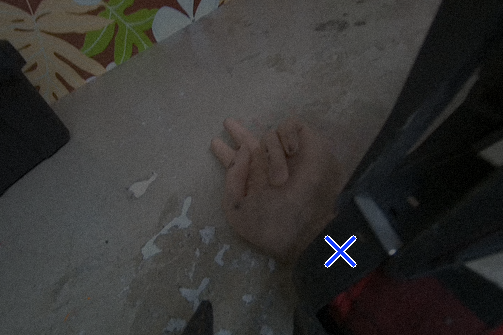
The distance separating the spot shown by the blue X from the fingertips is 4 centimetres.
